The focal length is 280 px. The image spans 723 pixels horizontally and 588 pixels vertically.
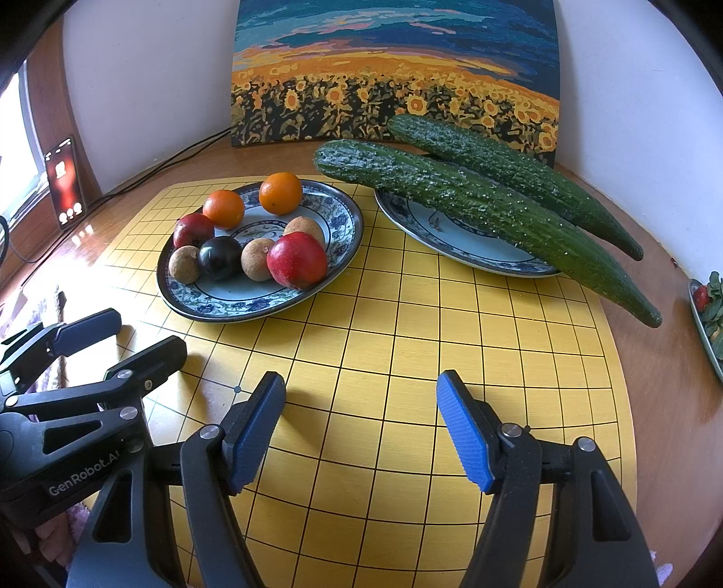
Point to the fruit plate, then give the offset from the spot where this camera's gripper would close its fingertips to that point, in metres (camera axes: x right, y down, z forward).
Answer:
(348, 235), offset (-0.010, -0.081, 0.048)

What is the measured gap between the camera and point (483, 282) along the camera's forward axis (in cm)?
16.7

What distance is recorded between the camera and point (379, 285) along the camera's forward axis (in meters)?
0.16

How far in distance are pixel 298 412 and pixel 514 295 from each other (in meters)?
0.14

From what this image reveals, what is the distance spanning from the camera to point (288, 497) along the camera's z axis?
0.303 feet

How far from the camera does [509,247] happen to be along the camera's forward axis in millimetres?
181

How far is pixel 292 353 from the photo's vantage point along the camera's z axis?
136mm

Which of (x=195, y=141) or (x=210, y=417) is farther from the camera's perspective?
(x=195, y=141)

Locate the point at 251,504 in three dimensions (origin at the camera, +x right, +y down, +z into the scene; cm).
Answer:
(-4.7, 8.5, 8.9)

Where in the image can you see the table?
[655,362]

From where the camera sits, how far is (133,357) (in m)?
0.09

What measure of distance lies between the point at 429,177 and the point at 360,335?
0.10 metres

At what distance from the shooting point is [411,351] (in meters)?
0.14

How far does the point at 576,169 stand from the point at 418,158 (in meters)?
0.40

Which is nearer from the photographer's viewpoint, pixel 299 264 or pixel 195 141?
pixel 299 264

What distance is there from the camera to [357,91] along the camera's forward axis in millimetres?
296

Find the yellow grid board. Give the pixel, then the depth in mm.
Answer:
[384,353], 136 mm

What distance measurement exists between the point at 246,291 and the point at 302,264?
48 mm

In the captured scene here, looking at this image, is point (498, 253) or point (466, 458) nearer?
point (466, 458)

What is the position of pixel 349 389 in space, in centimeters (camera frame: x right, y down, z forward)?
(-0.6, 3.9, 12.5)
